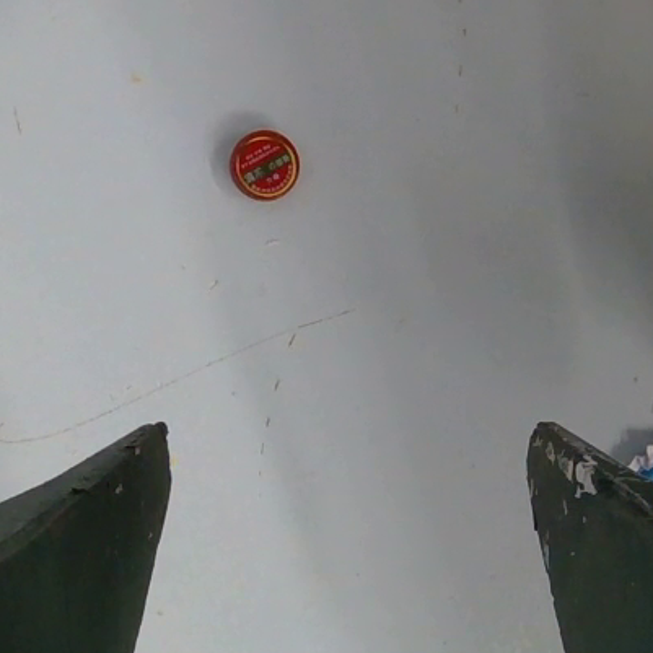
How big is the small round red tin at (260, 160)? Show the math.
Physical size ≈ 2.6 cm
Endpoints: (239, 139), (290, 190)
Size in pixels = √((290 − 239)² + (190 − 139)²) = 72 px
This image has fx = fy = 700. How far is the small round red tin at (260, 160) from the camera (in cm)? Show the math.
Distance from the camera = focal length × physical size ÷ size in pixels = 700 × 2.6 ÷ 72 = 25.3 cm
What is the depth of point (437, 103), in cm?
28.5
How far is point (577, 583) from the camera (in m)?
0.118
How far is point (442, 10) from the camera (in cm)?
28.0
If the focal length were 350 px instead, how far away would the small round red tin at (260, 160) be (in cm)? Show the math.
Distance from the camera = focal length × physical size ÷ size in pixels = 350 × 2.6 ÷ 72 = 12.6 cm
